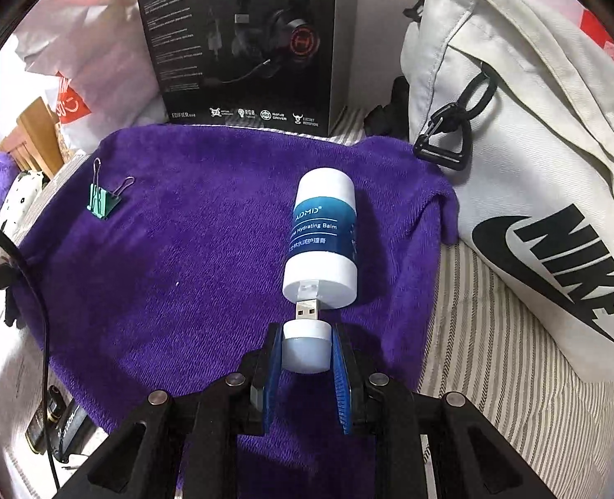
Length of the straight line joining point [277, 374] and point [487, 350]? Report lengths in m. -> 0.129 meters
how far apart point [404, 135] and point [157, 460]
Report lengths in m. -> 0.290 meters
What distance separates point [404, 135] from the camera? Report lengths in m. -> 0.229 meters
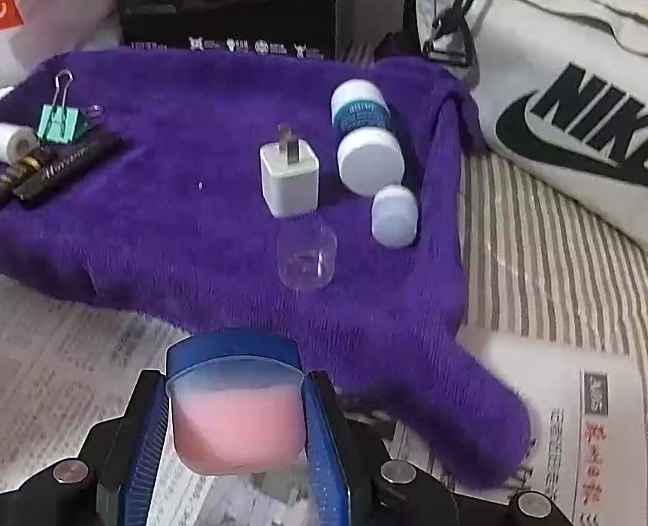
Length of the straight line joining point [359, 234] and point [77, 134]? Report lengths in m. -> 0.215 meters
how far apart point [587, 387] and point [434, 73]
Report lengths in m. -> 0.208 meters
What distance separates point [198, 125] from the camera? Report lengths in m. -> 0.301 meters
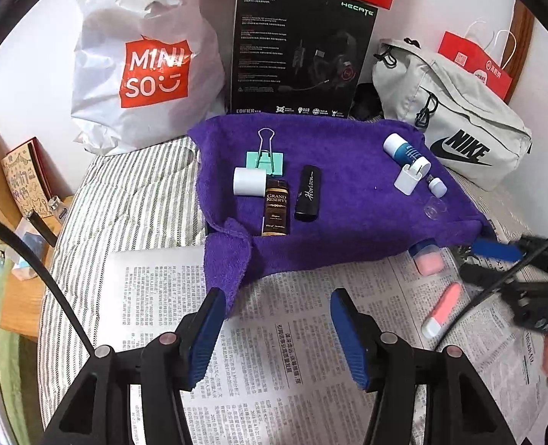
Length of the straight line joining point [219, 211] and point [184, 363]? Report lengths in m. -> 0.137 meters
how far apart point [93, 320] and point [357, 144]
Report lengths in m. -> 0.392 meters
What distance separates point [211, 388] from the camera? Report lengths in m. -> 0.129 meters
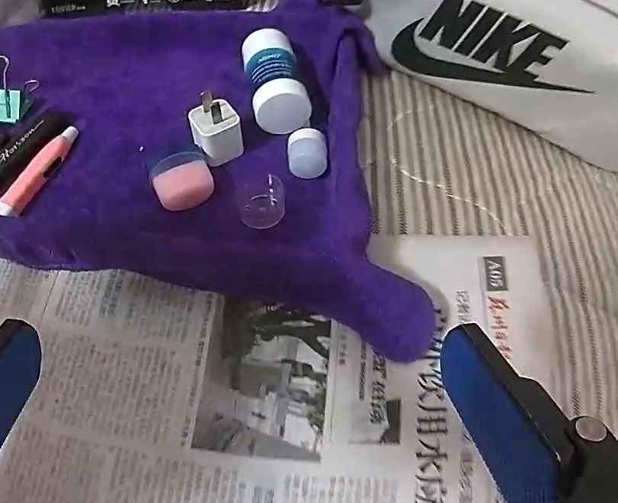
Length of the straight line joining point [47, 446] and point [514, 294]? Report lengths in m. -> 0.253 meters
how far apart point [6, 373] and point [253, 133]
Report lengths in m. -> 0.241 meters
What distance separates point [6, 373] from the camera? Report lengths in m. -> 0.084 meters
